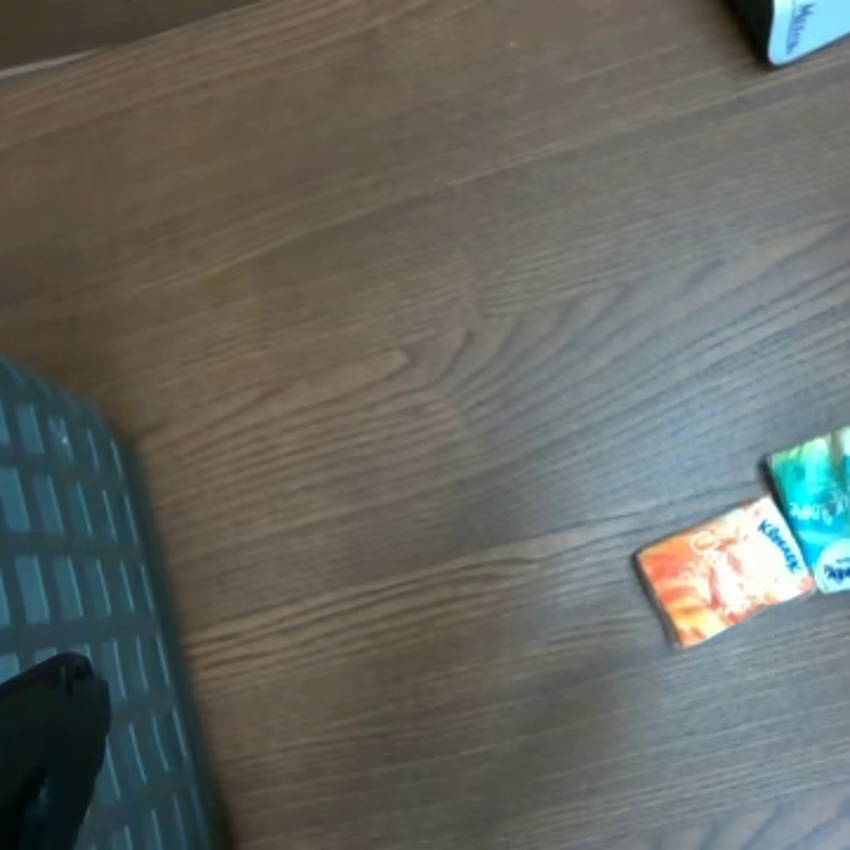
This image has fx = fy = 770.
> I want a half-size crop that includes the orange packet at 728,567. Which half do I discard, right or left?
left
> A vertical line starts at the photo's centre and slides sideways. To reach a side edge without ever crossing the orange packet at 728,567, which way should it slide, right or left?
left
